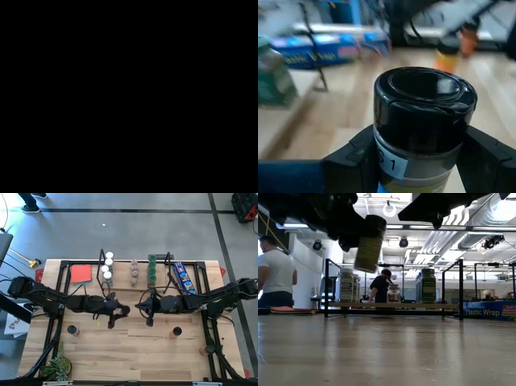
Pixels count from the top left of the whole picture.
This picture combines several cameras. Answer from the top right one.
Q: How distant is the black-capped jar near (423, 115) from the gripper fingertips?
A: 5.0 centimetres.
